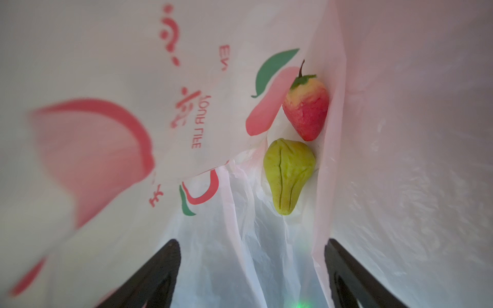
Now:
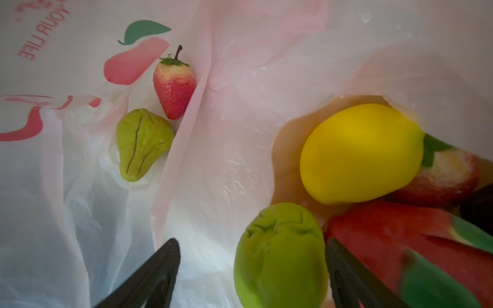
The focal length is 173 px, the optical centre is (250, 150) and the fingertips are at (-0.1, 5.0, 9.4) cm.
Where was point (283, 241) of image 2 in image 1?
out of view
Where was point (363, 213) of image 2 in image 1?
out of view
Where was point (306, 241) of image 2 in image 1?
out of view
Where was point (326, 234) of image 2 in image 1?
out of view
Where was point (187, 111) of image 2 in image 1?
[326, 128]
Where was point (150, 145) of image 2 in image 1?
[293, 176]
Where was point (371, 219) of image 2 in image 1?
out of view
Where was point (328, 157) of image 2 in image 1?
out of view
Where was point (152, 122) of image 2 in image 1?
[291, 151]
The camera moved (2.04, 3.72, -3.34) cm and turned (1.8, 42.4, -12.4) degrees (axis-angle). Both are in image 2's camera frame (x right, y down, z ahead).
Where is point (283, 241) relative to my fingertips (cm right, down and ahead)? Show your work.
In image 1: out of view, so can't triangulate
Depth by eye ≈ 10.1 cm
Right of the camera ≈ 1.9 cm
Down from the camera ≈ 5.0 cm
Offset = (right, down, depth) − fingertips = (1.9, 5.0, 10.1) − (-0.1, 5.0, 9.4) = (2.0, 0.0, 0.7) cm
Is that point where the fingertips would close? maybe
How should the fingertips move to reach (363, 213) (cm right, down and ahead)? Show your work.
In image 1: out of view, so can't triangulate
Depth by eye ≈ 12.4 cm
Right of the camera ≈ 8.1 cm
Down from the camera ≈ 4.3 cm
Offset = (right, down, depth) − fingertips = (8.1, 4.3, 12.4) − (-0.1, 5.0, 9.4) = (8.2, -0.7, 3.0) cm
Is that point where the fingertips would close? no
